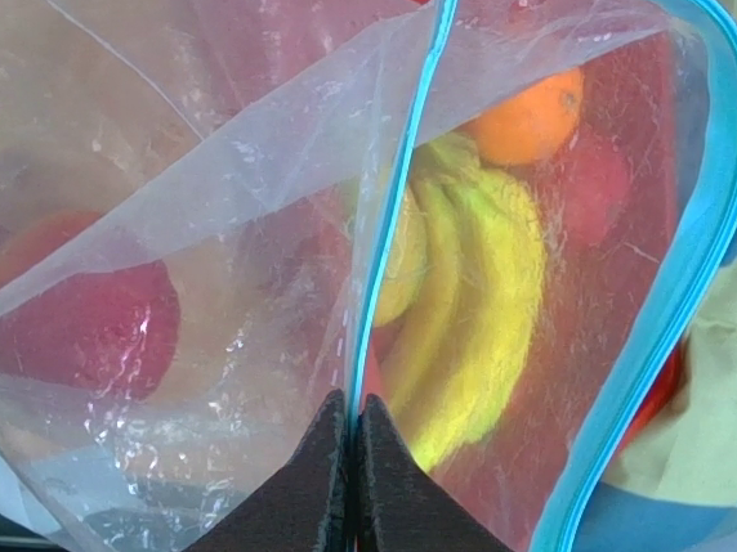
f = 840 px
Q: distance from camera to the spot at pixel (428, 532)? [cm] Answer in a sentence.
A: The depth is 8.6 cm.
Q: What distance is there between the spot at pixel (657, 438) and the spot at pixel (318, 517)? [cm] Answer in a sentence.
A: I get 54.8 cm.
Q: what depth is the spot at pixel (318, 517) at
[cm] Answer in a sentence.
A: That's 9.0 cm.
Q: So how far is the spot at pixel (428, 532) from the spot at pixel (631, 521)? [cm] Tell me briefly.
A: 56.5 cm or so.
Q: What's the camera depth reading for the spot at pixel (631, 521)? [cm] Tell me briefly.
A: Maybe 59.8 cm.
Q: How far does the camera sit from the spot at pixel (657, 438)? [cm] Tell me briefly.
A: Roughly 58.9 cm from the viewpoint.
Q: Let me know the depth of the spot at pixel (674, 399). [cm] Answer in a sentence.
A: That's 59.9 cm.
